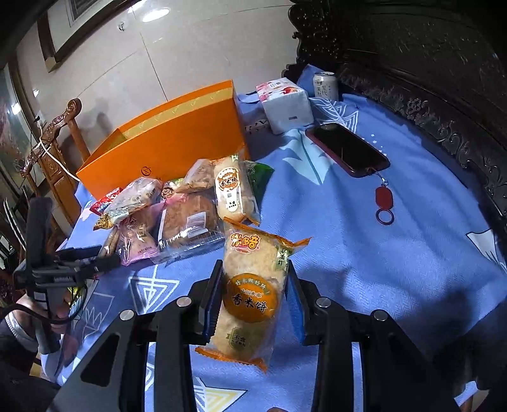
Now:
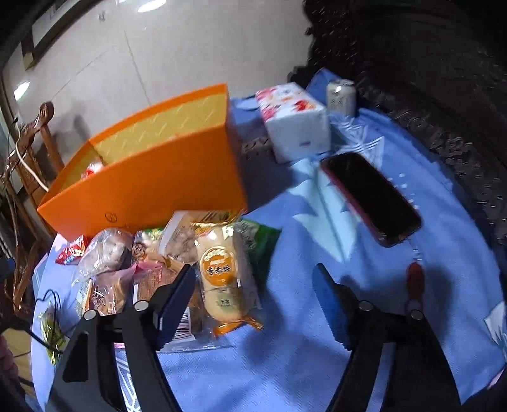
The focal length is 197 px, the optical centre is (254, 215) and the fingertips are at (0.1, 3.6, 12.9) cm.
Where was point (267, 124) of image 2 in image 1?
[262, 104]
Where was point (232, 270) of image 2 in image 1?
[237, 181]
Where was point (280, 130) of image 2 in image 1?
[273, 109]
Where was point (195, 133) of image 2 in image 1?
[208, 105]
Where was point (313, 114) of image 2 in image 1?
[296, 95]
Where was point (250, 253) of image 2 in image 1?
[250, 176]
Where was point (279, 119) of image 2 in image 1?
[270, 100]
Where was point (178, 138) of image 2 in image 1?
[195, 110]
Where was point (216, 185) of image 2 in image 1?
[226, 139]
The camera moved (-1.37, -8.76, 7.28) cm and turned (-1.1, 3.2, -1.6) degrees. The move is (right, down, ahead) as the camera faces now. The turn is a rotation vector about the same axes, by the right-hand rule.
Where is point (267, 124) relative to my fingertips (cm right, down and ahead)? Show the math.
Same point in image 1: (262, 104)
Lens distortion: too large to triangulate
Depth by eye ≈ 23.9 cm
Right of the camera ≈ 1.6 cm
Down from the camera ≈ -12.0 cm
From the fingertips = (right, down, depth) − fingertips = (1.6, -12.0, 23.9) − (0.1, 3.6, 12.9) = (1.5, -15.6, 11.0) cm
If I closed now, would that point be between the fingertips? no
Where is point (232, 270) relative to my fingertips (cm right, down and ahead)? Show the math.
Same point in image 1: (237, 181)
Lens distortion: small
Without the rotation = (237, 181) rotated by (1.1, -3.2, 1.6) degrees = (227, 176)
Disparity in y = 176 − 270 = -94 px
Pixels from centre = 176 − 215 = -39 px
Depth = (focal length × move down − pixels from centre × move ahead) / disparity = (197 × (-8.76) − (-39) × 7.28) / (-94) = (-1725.72 − (-283.92)) / (-94) = -1441.8 / (-94) = 15.3 cm
Right of the camera = (x − centre x) × depth / focal length = (232 − 254) × 15.3 / 197 = -1.7 cm
Down from the camera = (y − centre y) × depth / focal length = (270 − 215) × 15.3 / 197 = 4.3 cm
From the fingertips = (right, down, depth) − fingertips = (-1.7, 4.3, 15.3) − (0.1, 3.6, 12.9) = (-1.8, 0.7, 2.4) cm
If I closed now, would that point be between the fingertips? no
